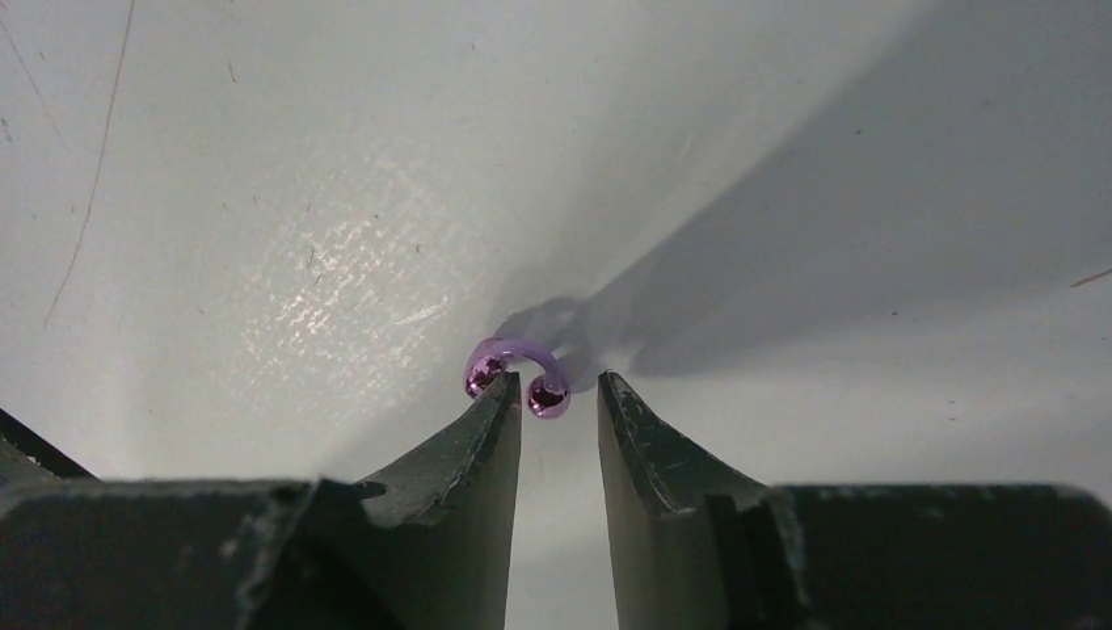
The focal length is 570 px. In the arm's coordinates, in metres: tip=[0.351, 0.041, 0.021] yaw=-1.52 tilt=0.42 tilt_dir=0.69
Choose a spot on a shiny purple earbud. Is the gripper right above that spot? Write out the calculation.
Shiny purple earbud: pixel (496, 351)
Where the gripper would land: (567, 363)
Error right in the image ~ -0.020 m
Error up in the image ~ 0.002 m
Image right, in the arm's axes = (cos(yaw), sin(yaw)) = (cos(-1.52), sin(-1.52)) = (0.051, -0.999)
Image up, in the arm's axes = (-sin(yaw), cos(yaw)) = (0.999, 0.051)
Move = error right * image right + error up * image up = -0.020 * (0.051, -0.999) + 0.002 * (0.999, 0.051) = (0.001, 0.020) m
Target = tip + move = (0.351, 0.041) + (0.001, 0.020) = (0.352, 0.061) m
Length of the move = sqrt(0.001**2 + 0.020**2) = 0.02002 m
Lined up (within 0.02 m)? 0.02002 >= 0.02, so no
